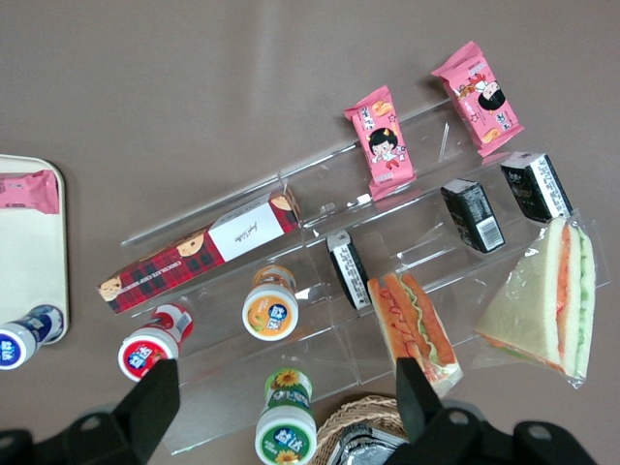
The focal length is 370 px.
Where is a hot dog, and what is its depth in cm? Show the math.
Pixel: (417, 325)
Edge pixels: (391, 272), (438, 394)
Size in pixels = √((438 − 391)² + (394 − 272)²) = 131 px
Actual size ≈ 12.0 cm
Distance from the camera = focal length × actual size ÷ size in pixels = 370 × 12.0 ÷ 131 = 33.9 cm
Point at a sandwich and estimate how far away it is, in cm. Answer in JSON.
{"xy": [542, 301], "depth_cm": 31.6}
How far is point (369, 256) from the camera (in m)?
0.53
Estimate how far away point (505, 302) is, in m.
0.36
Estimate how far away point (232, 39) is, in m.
0.47
